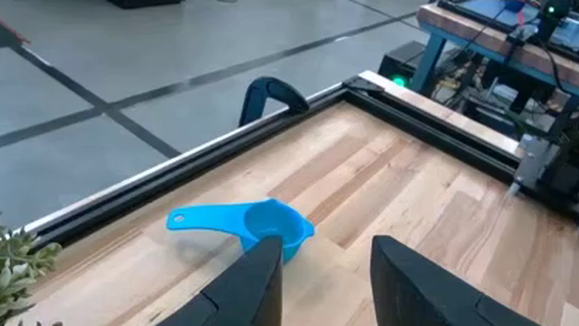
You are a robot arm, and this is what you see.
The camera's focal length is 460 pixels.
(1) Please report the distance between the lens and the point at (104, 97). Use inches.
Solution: roughly 89 inches
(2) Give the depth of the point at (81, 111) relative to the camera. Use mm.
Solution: roughly 2111 millimeters
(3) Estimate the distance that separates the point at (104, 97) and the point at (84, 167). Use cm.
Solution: roughly 59 centimeters
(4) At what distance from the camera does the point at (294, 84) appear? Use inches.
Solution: roughly 115 inches
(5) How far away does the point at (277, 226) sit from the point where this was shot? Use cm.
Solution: roughly 46 centimeters
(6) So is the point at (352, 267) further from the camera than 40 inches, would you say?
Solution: no
